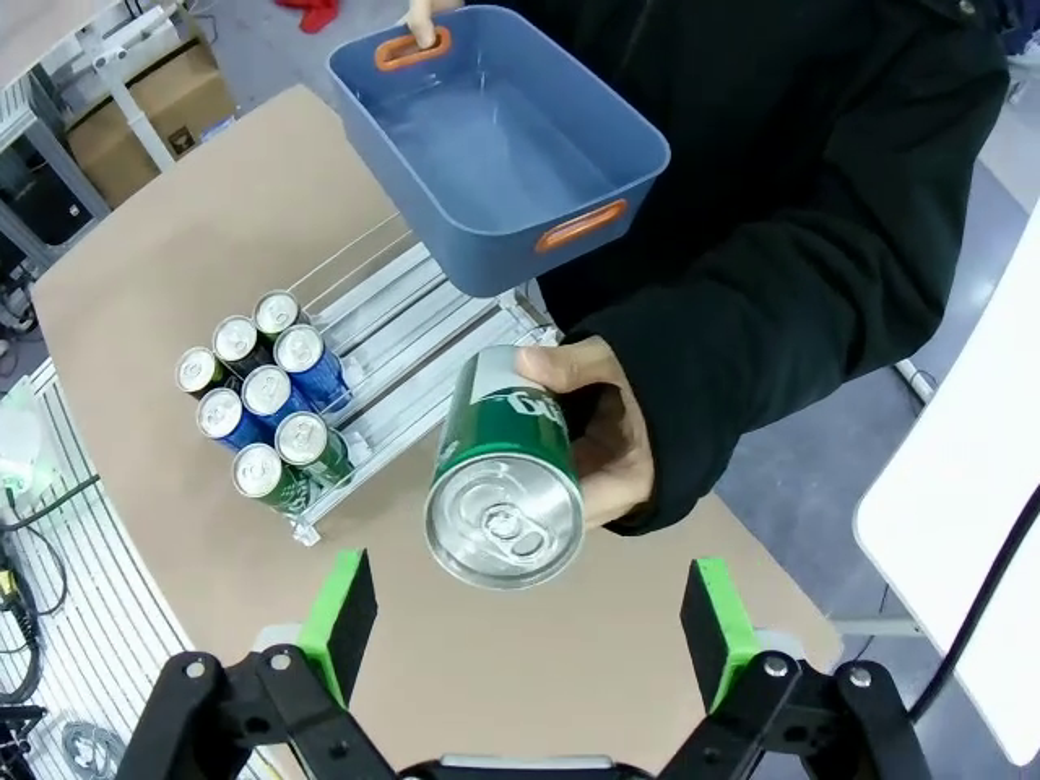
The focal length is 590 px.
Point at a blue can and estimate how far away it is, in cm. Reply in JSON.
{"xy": [309, 361], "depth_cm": 55.0}
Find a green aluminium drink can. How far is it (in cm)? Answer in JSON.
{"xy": [504, 504], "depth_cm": 21.0}
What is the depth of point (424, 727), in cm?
56.8
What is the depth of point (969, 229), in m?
1.924
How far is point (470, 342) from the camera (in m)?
0.705
